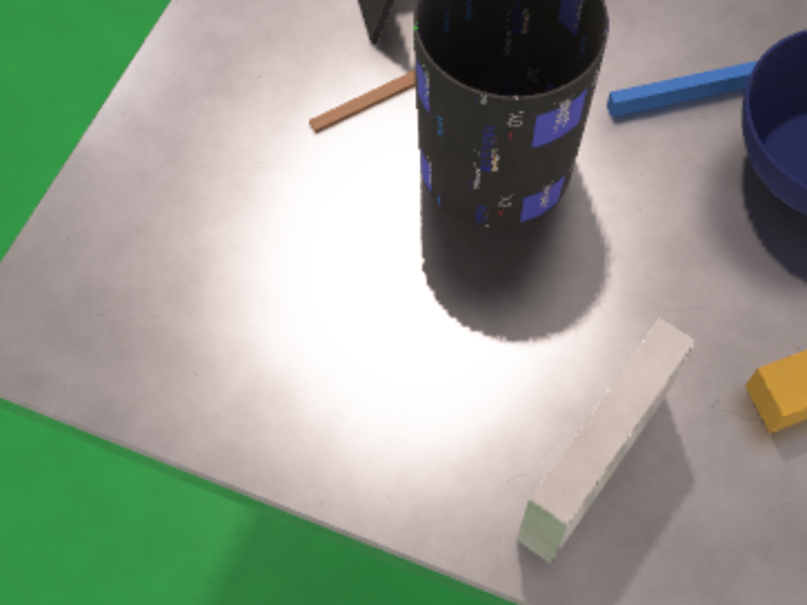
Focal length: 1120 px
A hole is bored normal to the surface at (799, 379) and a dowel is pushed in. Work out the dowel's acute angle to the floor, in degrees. 90 deg
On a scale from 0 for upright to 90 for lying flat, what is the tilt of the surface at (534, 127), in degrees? 1 deg
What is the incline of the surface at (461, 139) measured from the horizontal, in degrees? 89 deg
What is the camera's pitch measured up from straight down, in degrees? 25 deg
